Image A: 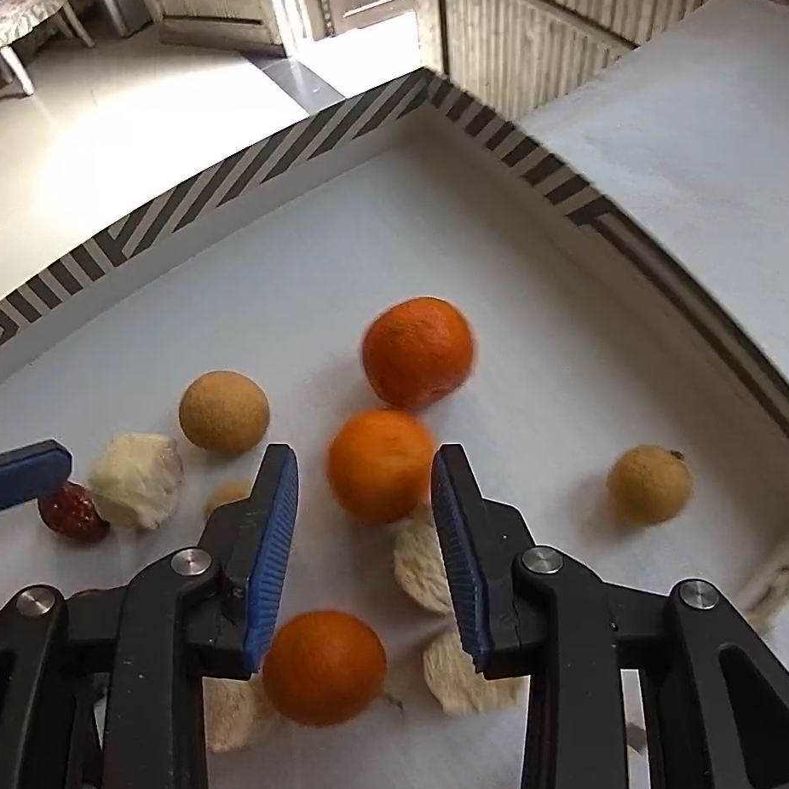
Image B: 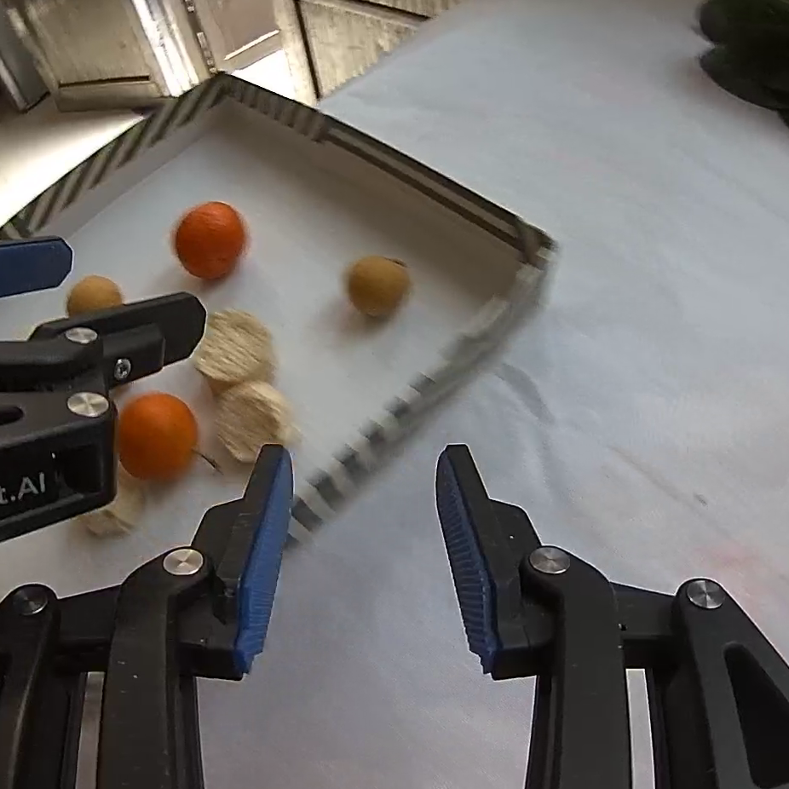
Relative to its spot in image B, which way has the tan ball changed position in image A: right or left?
left
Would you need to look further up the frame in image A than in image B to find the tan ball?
no
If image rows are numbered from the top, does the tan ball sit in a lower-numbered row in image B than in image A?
yes
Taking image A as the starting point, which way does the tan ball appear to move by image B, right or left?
right
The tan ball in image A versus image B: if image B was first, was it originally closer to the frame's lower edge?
no
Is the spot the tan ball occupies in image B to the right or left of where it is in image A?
right
